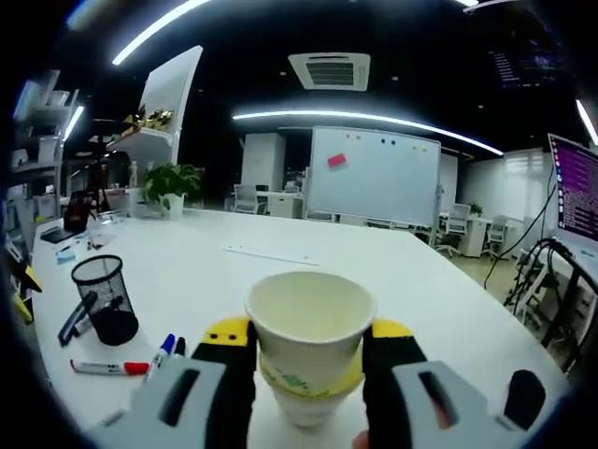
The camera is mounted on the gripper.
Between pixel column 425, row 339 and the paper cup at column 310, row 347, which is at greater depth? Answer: Pixel column 425, row 339 is deeper.
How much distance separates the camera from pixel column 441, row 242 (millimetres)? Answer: About 3185 mm from the camera.
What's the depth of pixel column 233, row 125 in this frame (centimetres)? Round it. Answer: Estimated at 477 cm.
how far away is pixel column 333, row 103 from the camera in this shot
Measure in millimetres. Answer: Close to 3197 mm.
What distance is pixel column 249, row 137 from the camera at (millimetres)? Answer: The camera is 5425 mm from pixel column 249, row 137.
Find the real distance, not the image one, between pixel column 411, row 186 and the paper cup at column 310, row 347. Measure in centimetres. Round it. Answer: My estimate is 129 cm.
